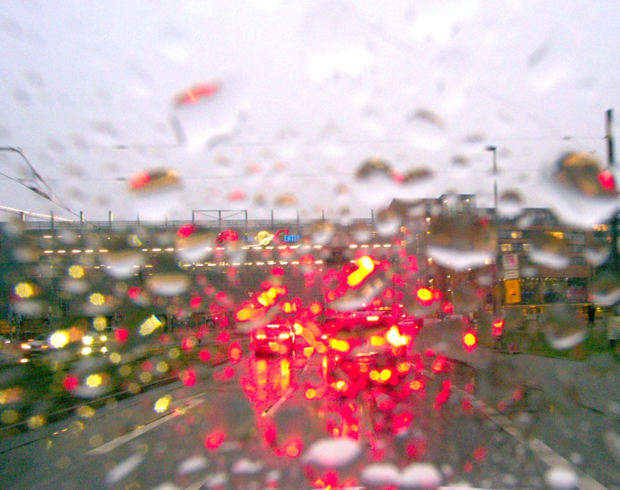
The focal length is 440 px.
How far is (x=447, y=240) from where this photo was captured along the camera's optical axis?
55.4ft

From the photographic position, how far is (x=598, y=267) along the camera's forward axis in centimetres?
1264

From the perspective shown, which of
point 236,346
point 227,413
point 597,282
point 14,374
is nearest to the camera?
point 227,413

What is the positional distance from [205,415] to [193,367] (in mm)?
8486

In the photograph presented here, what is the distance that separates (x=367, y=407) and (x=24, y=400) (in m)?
7.04

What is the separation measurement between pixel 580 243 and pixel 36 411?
16.2 m

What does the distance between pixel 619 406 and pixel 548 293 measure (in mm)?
9892

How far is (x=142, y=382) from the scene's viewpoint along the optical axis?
1202 centimetres

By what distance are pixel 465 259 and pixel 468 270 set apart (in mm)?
462

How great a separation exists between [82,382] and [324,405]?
6842 mm

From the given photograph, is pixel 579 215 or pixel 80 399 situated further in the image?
pixel 579 215

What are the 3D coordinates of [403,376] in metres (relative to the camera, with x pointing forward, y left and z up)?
(10.20, -2.30, -3.15)

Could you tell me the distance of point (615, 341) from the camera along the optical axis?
1480cm

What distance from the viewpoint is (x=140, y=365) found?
18067 millimetres

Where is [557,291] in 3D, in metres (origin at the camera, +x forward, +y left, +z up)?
(15.11, -9.25, -1.63)

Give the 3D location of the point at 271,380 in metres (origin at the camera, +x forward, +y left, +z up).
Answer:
(22.24, 1.83, -6.77)

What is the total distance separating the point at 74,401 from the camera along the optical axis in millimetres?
9210

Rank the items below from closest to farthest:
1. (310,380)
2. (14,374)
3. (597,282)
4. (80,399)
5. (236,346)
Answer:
(80,399) → (310,380) → (597,282) → (14,374) → (236,346)

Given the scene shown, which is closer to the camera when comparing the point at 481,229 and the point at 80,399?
the point at 80,399

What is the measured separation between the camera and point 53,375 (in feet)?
51.7

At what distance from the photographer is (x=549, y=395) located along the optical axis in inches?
299

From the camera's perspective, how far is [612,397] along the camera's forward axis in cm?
671
